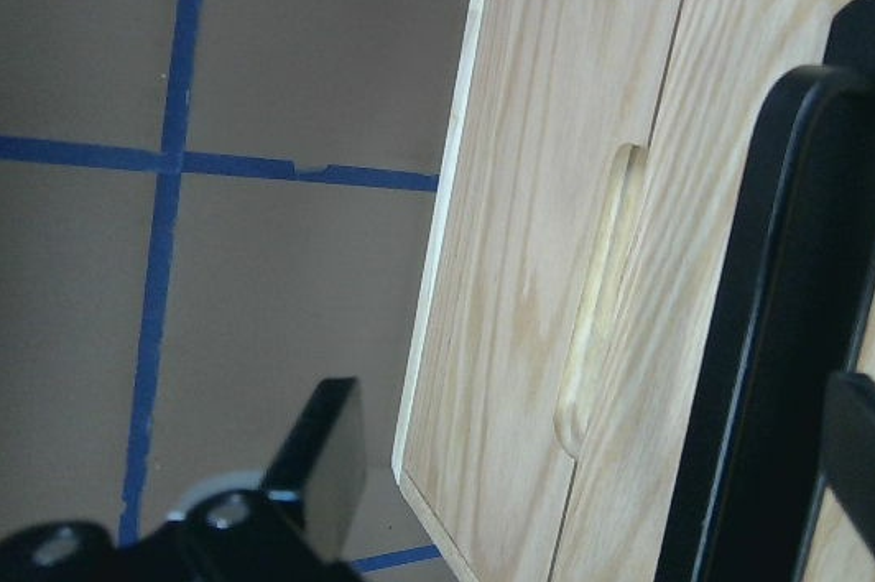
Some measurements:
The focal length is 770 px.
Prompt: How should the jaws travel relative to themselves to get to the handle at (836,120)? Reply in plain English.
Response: In gripper coordinates, the offset from the fingertips to the handle at (836,120) is 5.9 centimetres right, 5.4 centimetres up and 3.7 centimetres forward.

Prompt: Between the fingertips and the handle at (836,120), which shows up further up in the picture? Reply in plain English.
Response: In the picture, the handle at (836,120) appears further up.

